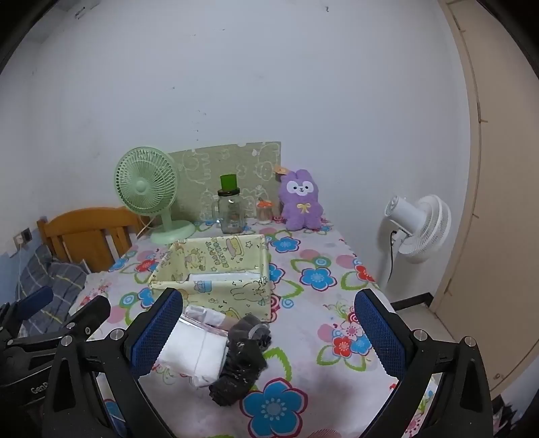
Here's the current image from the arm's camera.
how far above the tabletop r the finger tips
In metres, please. 0.195 metres
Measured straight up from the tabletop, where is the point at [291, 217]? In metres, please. 0.041 metres
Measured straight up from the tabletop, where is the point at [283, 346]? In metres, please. 0.000 metres
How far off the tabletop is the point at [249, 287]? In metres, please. 0.087 metres
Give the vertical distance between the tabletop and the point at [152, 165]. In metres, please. 0.262 metres
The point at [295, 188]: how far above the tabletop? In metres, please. 0.124 metres
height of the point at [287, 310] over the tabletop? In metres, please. 0.000 metres
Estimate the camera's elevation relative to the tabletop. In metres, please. 0.282 metres
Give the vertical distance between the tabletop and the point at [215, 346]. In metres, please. 0.045 metres
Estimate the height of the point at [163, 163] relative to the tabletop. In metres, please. 0.261 metres
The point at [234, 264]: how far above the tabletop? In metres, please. 0.037 metres
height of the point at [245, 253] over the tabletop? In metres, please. 0.061 metres
